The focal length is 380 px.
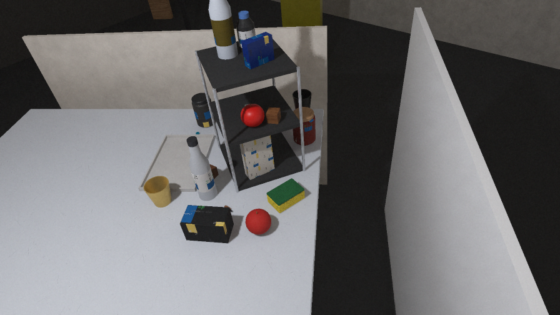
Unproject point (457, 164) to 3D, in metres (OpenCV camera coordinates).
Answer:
(0.370, 0.014, 0.793)

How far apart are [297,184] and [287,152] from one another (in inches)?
7.51

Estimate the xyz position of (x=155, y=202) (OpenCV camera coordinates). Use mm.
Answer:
(-392, 143, 1198)

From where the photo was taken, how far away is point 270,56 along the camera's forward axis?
3.504 feet

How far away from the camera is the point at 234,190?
1249 millimetres

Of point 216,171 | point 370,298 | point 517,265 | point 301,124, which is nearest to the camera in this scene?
point 517,265

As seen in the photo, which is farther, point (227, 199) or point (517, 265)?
point (227, 199)

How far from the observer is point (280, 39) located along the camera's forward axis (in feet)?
5.140

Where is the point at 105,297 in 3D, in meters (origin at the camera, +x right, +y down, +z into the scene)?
(-0.456, 0.367, 0.993)

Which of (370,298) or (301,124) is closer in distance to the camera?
(301,124)

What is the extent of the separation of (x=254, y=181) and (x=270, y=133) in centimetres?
19.6

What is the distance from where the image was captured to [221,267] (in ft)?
3.387

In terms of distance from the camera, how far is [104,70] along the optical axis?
177.6 centimetres

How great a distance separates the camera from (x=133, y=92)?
6.037ft

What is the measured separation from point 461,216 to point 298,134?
69.5 cm

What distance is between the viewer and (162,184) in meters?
1.232

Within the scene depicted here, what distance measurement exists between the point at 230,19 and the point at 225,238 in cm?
61.0

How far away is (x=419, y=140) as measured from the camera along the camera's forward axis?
1.151 metres

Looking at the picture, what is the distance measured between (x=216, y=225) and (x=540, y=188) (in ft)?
5.799

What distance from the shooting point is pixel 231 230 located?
1.120m

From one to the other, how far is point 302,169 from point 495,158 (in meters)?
1.432

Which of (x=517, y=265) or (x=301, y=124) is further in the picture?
(x=301, y=124)

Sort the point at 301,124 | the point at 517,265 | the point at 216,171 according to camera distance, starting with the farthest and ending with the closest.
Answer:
the point at 216,171
the point at 301,124
the point at 517,265
